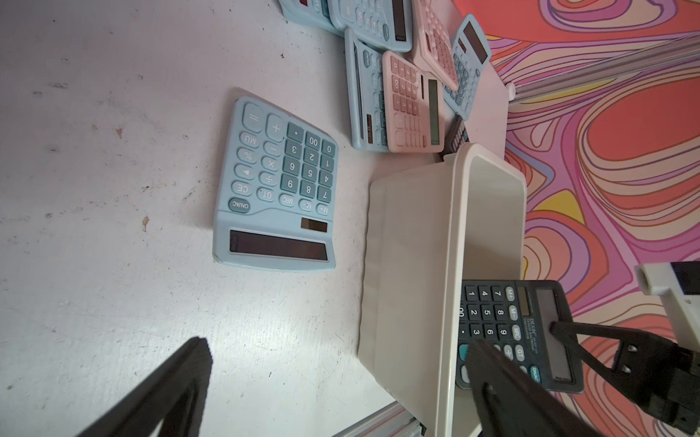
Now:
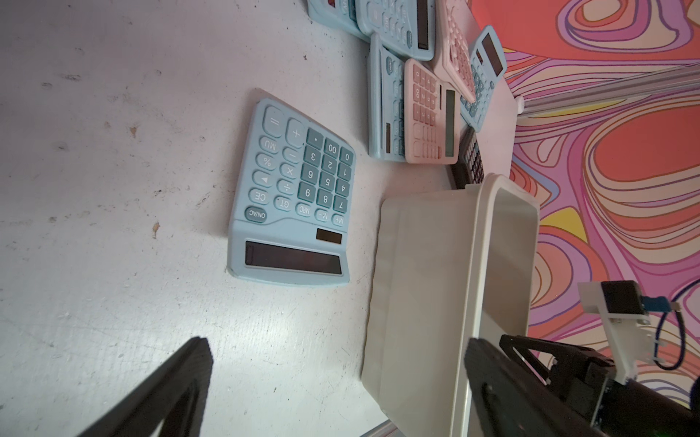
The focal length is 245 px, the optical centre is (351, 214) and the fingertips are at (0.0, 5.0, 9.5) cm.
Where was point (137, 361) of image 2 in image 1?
[134, 346]
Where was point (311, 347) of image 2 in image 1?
[304, 333]
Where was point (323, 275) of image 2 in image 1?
[309, 261]
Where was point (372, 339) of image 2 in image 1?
[366, 315]
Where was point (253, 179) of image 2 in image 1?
[235, 172]
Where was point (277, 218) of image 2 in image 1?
[260, 209]
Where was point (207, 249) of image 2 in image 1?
[196, 241]
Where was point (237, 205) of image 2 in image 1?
[220, 197]
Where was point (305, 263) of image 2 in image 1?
[291, 250]
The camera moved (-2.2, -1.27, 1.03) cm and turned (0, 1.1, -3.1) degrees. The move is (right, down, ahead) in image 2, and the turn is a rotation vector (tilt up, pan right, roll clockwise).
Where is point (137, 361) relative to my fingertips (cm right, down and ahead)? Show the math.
Same point in image 1: (134, 346)
Lens distortion: small
Corrected for the turn = (134, 346) rotated by (0, -1.1, 3.1) degrees = (118, 336)
Shift in y = 336 − 361 = -25 px
Pixels from centre = 336 − 214 = 122 px
Depth = (focal length × move down − pixels from centre × move ahead) ÷ shift = (245 × (-1.27) − 122 × 1.03) ÷ (-25) = (-311.15 − 125.66) ÷ (-25) = -436.81 ÷ (-25) = 17.5 cm
Right of the camera ≈ -15.3 cm
Down from the camera ≈ 9.9 cm
From the fingertips = (right, down, depth) − fingertips = (-15.3, 9.9, 17.5) − (0.0, 5.0, 9.5) = (-15.3, 4.9, 8.0) cm
If I closed now, would that point be between the fingertips? no
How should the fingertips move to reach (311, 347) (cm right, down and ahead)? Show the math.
Same point in image 1: (304, 333)
Lens distortion: small
Corrected for the turn = (304, 333) rotated by (0, -1.1, 3.1) degrees = (293, 331)
Shift in x = 293 − 311 = -18 px
Pixels from centre = 293 − 351 = -58 px
Depth = (focal length × move right − pixels from centre × move ahead) ÷ shift = (245 × (-2.2) − (-58) × 1.03) ÷ (-18) = (-539 − (-59.74)) ÷ (-18) = -479.26 ÷ (-18) = 26.6 cm
Right of the camera ≈ -4.3 cm
Down from the camera ≈ 13.5 cm
From the fingertips = (right, down, depth) − fingertips = (-4.3, 13.5, 26.6) − (0.0, 5.0, 9.5) = (-4.3, 8.5, 17.1) cm
If I closed now, would that point be between the fingertips? no
